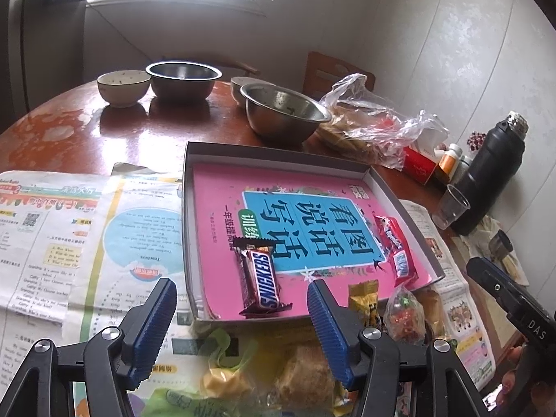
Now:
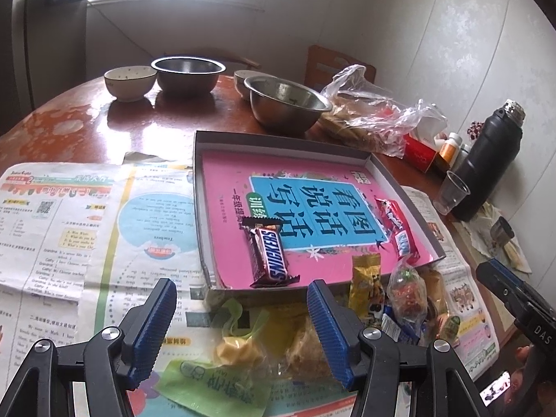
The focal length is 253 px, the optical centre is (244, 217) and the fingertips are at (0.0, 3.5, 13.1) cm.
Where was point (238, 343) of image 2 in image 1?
[225, 376]
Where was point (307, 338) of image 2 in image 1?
[298, 369]
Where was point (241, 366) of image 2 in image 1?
[228, 398]
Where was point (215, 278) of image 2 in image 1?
[202, 303]
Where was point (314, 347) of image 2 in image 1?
[305, 377]
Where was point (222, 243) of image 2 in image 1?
[211, 265]
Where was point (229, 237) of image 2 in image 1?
[219, 259]
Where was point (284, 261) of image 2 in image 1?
[275, 287]
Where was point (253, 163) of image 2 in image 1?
[247, 176]
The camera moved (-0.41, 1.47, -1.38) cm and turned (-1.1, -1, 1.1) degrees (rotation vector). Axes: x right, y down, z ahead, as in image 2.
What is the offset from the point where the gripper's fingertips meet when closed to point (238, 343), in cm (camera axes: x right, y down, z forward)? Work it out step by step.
In image 1: (225, 376)
Lens distortion: too large to triangulate
Estimated depth ~ 15.3 cm
Right of the camera ~ -0.4 cm
Down from the camera ~ 8.3 cm
Offset = (right, down, depth) - fingertips = (-0.4, 8.3, 15.3) - (0.0, 3.5, 13.1) = (-0.4, 4.8, 2.2) cm
If I closed now, would that point be between the fingertips? no
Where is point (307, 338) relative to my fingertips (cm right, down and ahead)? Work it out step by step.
In image 1: (298, 369)
Lens distortion: too large to triangulate
Estimated depth ~ 16.7 cm
Right of the camera ~ 4.7 cm
Down from the camera ~ 8.9 cm
Offset = (right, down, depth) - fingertips = (4.7, 8.9, 16.7) - (0.0, 3.5, 13.1) = (4.7, 5.4, 3.6) cm
If I closed now, would that point be between the fingertips? no
